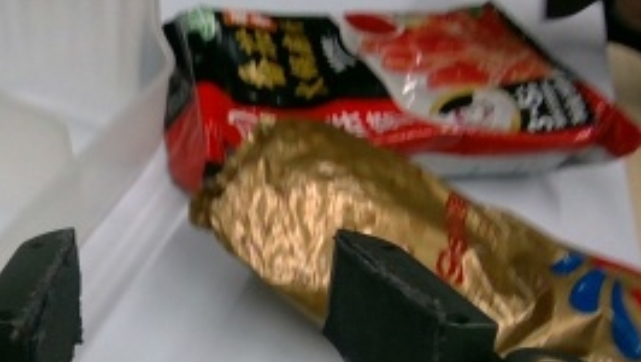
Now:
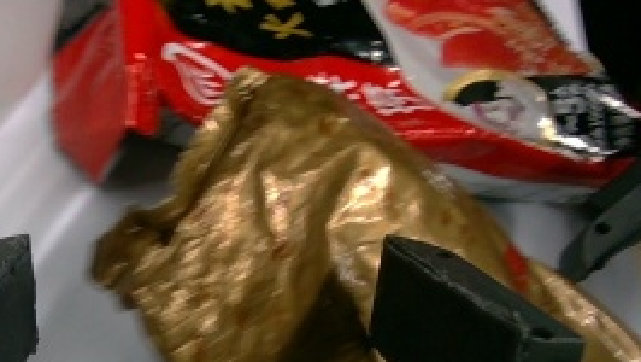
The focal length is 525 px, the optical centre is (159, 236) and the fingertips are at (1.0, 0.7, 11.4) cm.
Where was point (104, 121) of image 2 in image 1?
[195, 162]
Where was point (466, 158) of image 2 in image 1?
[442, 146]
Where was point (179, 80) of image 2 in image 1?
[238, 132]
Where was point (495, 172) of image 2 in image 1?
[468, 154]
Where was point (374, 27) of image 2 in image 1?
[373, 76]
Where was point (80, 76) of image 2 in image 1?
[182, 140]
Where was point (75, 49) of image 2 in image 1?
[178, 126]
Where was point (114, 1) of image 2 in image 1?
[195, 95]
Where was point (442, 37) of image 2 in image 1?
[427, 72]
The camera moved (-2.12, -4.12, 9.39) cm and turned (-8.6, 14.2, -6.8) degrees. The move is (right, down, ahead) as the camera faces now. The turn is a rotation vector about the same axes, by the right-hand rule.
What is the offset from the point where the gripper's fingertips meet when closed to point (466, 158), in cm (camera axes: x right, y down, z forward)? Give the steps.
Same point in image 1: (442, 146)
Lens distortion: small
Without the rotation = (442, 146) rotated by (8.6, -14.2, 6.8) degrees = (309, 100)
Parallax in x = 309 - 466 = -157 px
Pixels from centre = 309 - 159 = 150 px
Depth = (focal length * move right - pixels from centre * move ahead) / parallax = (525 * (-2.12) - 150 * 9.39) / (-157) = (-1113 - 1408.5) / (-157) = -2521.5 / (-157) = 16.1 cm
Right of the camera = (x - centre x) * depth / focal length = (466 - 159) * 16.1 / 525 = 9.4 cm
Down from the camera = (y - centre y) * depth / focal length = (158 - 236) * 16.1 / 525 = -2.4 cm
From the fingertips = (right, down, depth) - fingertips = (9.4, -2.4, 16.1) - (1.0, 0.7, 11.4) = (8.4, -3.1, 4.7) cm
Between the fingers? no
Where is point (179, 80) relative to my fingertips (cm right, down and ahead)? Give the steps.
Same point in image 1: (238, 132)
Lens distortion: small
Without the rotation = (238, 132) rotated by (8.6, -14.2, 6.8) degrees = (125, 51)
Parallax in x = 125 - 179 = -54 px
Pixels from centre = 125 - 159 = -34 px
Depth = (focal length * move right - pixels from centre * move ahead) / parallax = (525 * (-2.12) - (-34) * 9.39) / (-54) = (-1113 - (-319.26)) / (-54) = -793.74 / (-54) = 14.7 cm
Right of the camera = (x - centre x) * depth / focal length = (179 - 159) * 14.7 / 525 = 0.6 cm
Down from the camera = (y - centre y) * depth / focal length = (80 - 236) * 14.7 / 525 = -4.4 cm
From the fingertips = (right, down, depth) - fingertips = (0.6, -4.4, 14.7) - (1.0, 0.7, 11.4) = (-0.4, -5.1, 3.3) cm
Between the fingers? no
